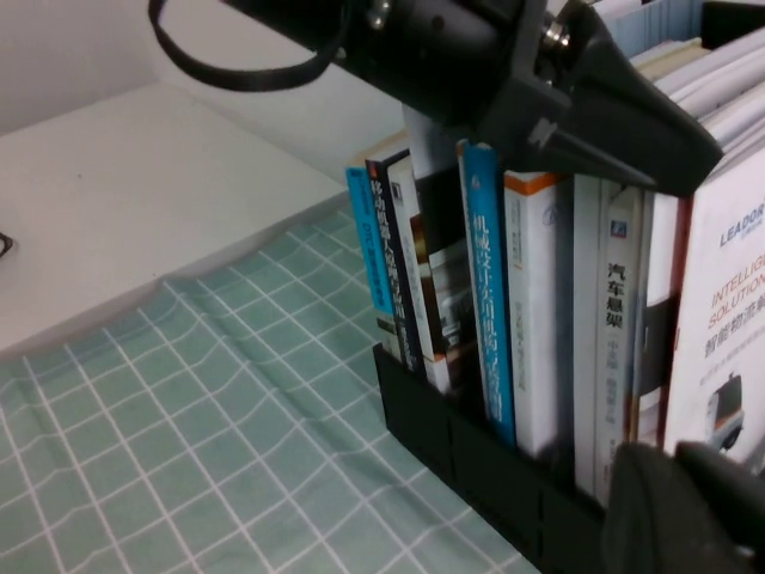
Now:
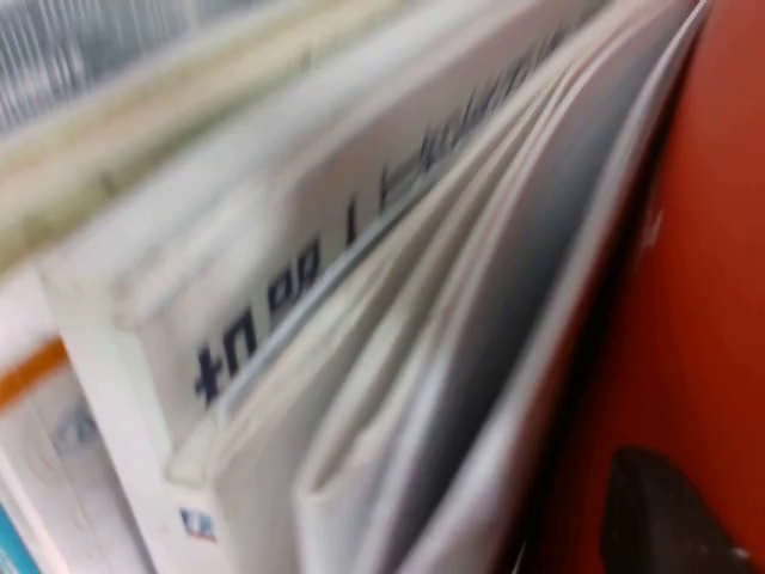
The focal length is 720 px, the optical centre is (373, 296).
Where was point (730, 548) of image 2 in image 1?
on the gripper
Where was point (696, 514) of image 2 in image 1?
on the gripper
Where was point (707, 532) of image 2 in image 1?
on the gripper
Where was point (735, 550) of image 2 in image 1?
on the gripper
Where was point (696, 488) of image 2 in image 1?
on the gripper
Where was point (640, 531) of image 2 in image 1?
on the gripper
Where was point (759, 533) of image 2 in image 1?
on the gripper
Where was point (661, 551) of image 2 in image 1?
on the gripper
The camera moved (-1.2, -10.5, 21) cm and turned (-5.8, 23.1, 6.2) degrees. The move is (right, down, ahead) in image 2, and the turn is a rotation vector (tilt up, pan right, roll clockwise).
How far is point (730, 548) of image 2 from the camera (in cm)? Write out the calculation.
In image 1: it moves with the camera, so can't triangulate
Depth ≈ 8.3 cm
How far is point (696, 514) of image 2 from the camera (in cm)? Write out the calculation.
In image 1: it moves with the camera, so can't triangulate
Depth ≈ 9.0 cm
